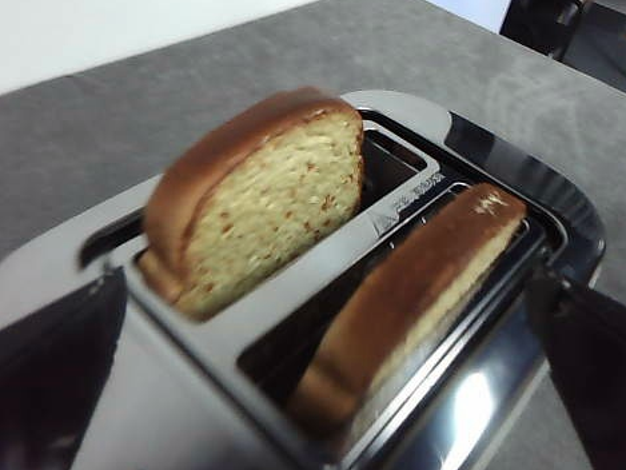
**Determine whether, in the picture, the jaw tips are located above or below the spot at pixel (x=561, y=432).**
above

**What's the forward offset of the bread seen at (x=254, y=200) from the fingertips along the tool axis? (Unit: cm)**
~8 centimetres

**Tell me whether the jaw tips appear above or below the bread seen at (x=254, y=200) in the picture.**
below

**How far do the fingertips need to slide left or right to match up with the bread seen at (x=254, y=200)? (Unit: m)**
0.03 metres left

